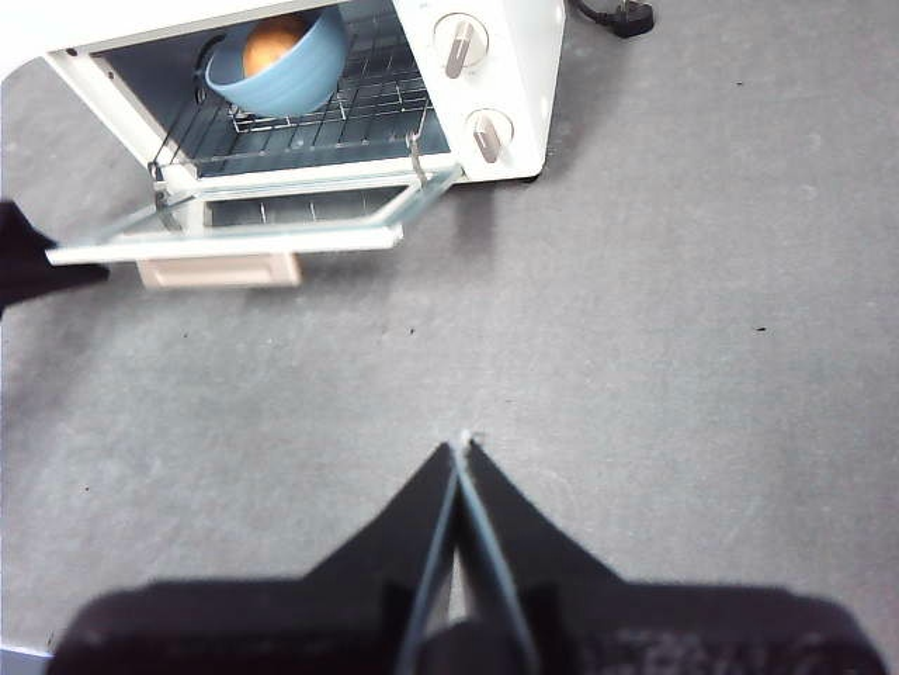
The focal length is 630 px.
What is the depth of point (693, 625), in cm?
5.4
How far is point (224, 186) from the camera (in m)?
0.587
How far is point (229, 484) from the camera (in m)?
0.465
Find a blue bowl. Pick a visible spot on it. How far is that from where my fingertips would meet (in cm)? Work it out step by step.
Where the fingertips would meet: at (460, 457), depth ≈ 13.4 cm
Blue bowl: at (298, 83), depth ≈ 46.5 cm
Forward = object depth − fingertip depth = 46.5 − 13.4 = 33.1 cm
Right of the fingertips ≈ -11.8 cm
Down from the fingertips ≈ -21.0 cm
Total distance = √(forward² + right² + down²) = √(33.1² + (-11.8)² + (-21.0)²) = 40.9 cm
